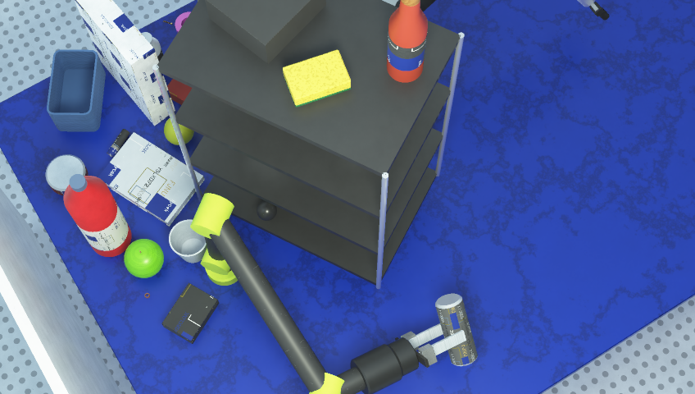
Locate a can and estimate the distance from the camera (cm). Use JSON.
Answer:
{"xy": [64, 171], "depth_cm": 243.5}

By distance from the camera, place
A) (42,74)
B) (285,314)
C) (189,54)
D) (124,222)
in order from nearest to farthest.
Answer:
(189,54), (285,314), (124,222), (42,74)

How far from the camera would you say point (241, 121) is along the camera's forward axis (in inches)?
81.36

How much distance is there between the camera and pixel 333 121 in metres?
1.85

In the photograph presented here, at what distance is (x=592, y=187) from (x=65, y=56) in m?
1.18

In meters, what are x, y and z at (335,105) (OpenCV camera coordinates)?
(-0.019, -0.148, 1.859)

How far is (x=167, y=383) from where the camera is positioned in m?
2.30

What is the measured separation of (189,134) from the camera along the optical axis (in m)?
2.46

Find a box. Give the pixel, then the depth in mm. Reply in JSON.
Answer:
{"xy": [125, 55], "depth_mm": 2255}

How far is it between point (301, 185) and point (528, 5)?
753 mm

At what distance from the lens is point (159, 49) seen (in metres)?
2.48

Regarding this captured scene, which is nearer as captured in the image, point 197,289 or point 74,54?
point 197,289

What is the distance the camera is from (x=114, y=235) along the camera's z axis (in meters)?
2.31

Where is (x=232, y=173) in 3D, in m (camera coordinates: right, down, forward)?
(-0.225, -0.046, 2.242)

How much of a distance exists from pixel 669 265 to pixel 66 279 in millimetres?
1579

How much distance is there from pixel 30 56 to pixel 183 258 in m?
1.22

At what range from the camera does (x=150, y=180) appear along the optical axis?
2.44 metres

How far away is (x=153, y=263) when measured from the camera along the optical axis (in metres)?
2.33

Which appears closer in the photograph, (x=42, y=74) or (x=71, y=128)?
(x=71, y=128)
